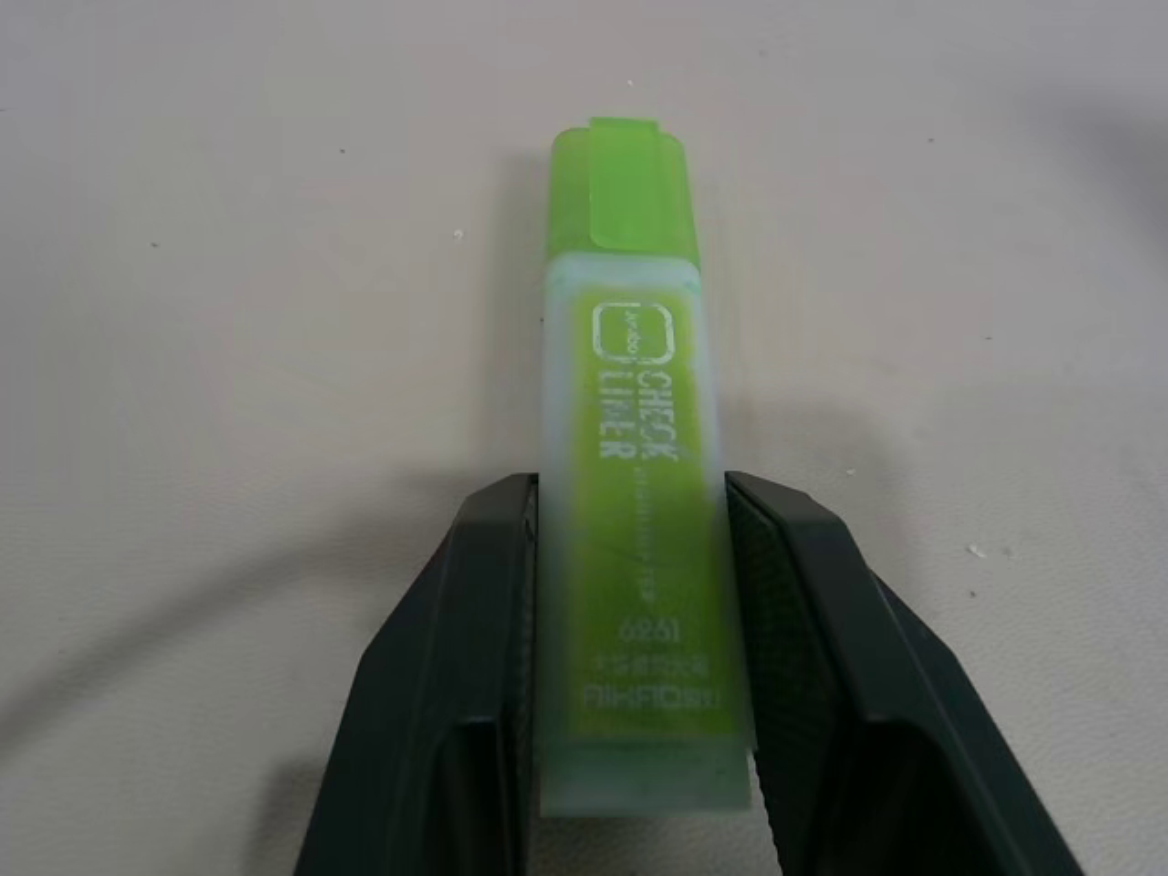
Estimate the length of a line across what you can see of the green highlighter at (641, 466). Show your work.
True size ≈ 2.3 cm
Edges: (542, 466), (719, 466)
Size in pixels = 719 - 542 = 177 px
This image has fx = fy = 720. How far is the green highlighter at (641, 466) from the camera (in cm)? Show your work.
Depth = focal length × true size / size in pixels = 720 × 2.3 / 177 = 9.4 cm
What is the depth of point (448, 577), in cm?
7.0
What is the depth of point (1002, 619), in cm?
10.6
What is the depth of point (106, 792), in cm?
8.7
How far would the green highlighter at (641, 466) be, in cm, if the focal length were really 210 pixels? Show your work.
Depth = focal length × true size / size in pixels = 210 × 2.3 / 177 = 2.7 cm
